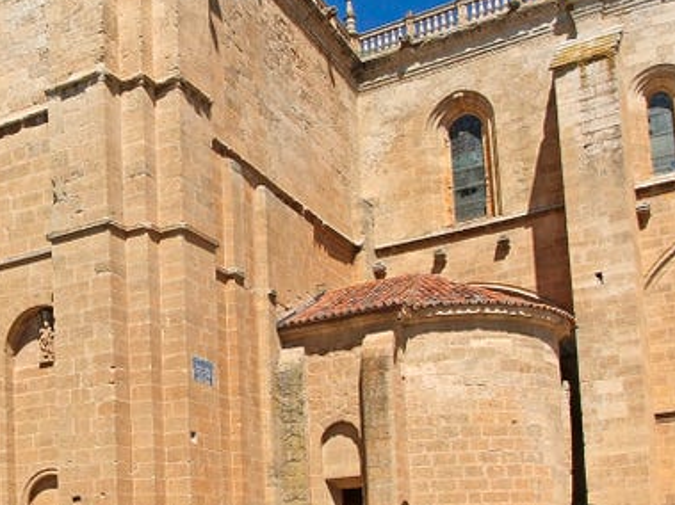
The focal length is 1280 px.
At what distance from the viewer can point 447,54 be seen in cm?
2627

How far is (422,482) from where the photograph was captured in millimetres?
18446

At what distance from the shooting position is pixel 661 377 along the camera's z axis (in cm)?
2247

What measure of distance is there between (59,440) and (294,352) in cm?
446

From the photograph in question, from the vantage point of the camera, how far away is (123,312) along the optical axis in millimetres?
16502

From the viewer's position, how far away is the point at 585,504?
73.6ft

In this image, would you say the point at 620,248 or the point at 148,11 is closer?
the point at 148,11

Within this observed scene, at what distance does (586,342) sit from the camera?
73.5ft

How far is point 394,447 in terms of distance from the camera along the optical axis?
1826 cm

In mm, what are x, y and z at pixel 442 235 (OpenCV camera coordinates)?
(1990, -339, 25448)

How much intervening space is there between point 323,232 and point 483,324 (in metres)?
5.26

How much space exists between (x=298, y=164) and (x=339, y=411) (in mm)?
5514

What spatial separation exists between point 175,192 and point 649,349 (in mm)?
9529

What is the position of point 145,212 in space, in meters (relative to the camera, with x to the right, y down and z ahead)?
(-2.54, -0.53, 16.80)

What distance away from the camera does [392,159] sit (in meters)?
26.5

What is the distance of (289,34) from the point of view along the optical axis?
23.3 metres

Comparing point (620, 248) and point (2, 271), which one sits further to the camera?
point (620, 248)

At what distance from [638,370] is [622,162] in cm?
354

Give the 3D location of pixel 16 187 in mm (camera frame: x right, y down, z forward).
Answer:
(-4529, -920, 17731)

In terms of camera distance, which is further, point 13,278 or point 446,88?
point 446,88

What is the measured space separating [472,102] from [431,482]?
10.0m
